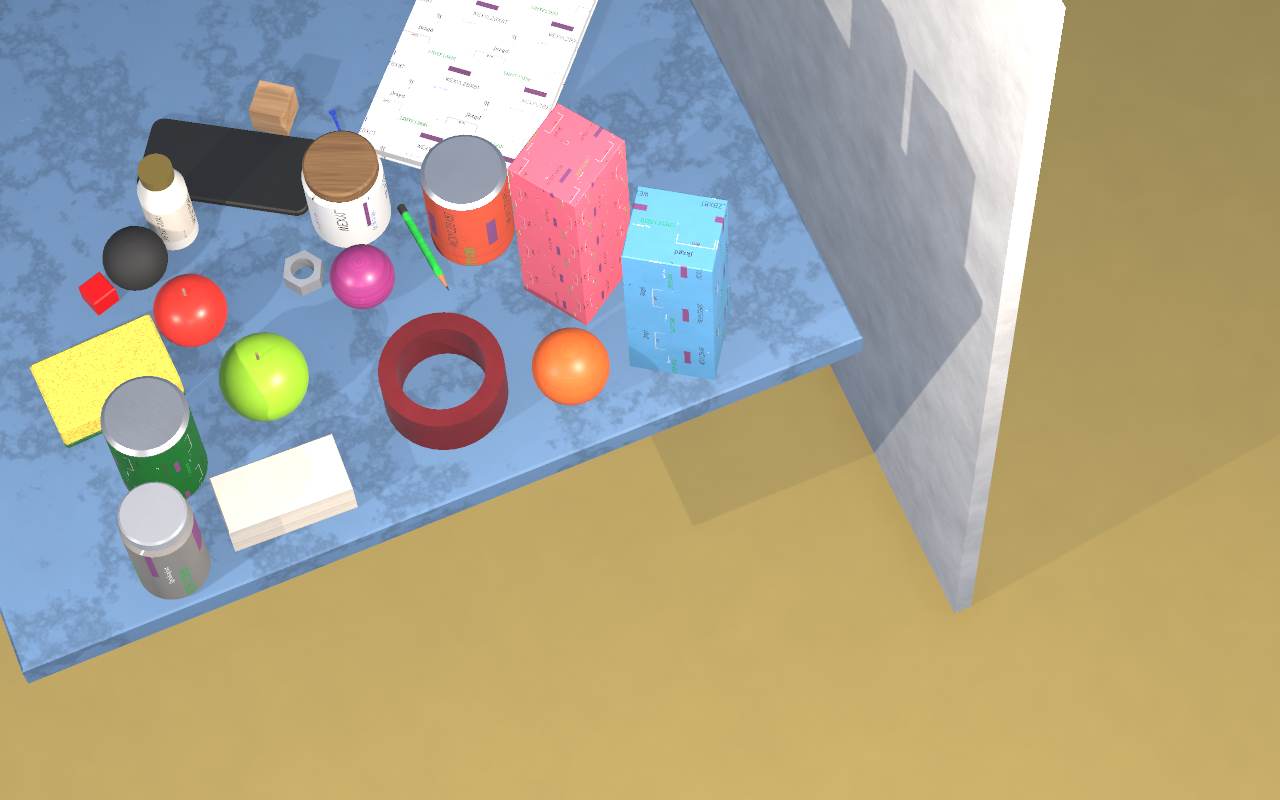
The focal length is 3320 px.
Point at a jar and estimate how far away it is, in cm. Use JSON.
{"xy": [345, 189], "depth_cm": 284.1}
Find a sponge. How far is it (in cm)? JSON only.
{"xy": [98, 374], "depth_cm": 284.3}
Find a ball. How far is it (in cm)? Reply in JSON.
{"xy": [570, 366], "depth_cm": 279.9}
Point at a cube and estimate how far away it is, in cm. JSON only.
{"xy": [273, 108], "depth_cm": 295.1}
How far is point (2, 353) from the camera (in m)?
2.892
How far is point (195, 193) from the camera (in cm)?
294.4
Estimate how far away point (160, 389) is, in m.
2.750
